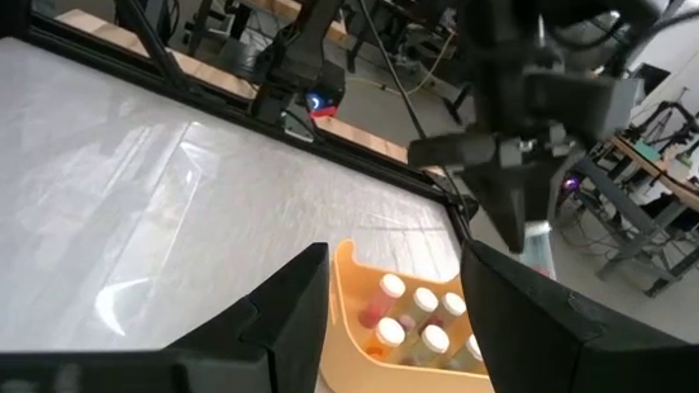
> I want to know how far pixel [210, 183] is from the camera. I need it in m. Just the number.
0.52
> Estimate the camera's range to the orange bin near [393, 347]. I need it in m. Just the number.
0.36
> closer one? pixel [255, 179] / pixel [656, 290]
pixel [255, 179]
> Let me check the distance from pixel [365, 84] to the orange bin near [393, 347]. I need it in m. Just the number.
4.00
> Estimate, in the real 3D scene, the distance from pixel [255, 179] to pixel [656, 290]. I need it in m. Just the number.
3.71
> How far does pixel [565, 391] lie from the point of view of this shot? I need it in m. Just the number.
0.06
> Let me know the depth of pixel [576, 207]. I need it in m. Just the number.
3.72
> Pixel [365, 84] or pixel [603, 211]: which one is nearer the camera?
pixel [603, 211]
